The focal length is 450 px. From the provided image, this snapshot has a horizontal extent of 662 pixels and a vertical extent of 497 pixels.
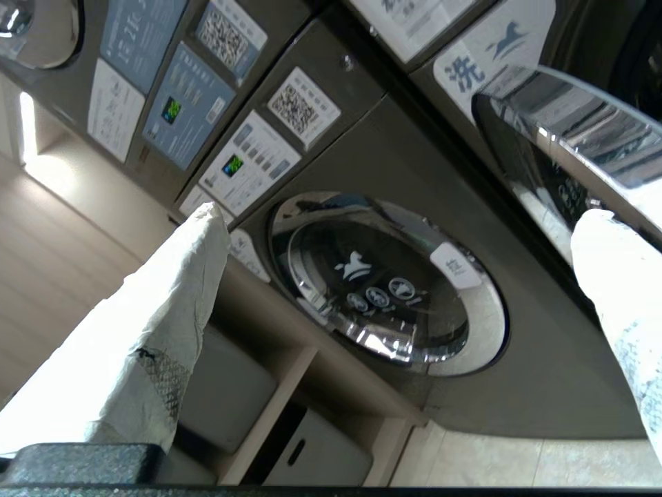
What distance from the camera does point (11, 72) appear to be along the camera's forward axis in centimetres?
93.2

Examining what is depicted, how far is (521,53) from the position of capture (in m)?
0.440

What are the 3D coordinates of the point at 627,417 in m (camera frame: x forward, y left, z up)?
(0.832, -0.578, -0.330)

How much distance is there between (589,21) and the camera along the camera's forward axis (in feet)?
1.385

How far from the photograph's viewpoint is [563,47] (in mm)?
441

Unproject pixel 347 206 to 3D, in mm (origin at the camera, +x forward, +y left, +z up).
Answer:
(775, -29, 72)

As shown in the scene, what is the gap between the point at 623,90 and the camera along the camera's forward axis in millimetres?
457

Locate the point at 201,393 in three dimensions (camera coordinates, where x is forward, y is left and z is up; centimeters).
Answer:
(120.5, 34.3, -38.4)

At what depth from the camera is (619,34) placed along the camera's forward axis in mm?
426

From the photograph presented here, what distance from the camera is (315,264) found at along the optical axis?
962mm

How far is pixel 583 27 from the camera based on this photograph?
16.79 inches

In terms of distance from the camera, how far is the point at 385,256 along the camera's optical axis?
83.1cm
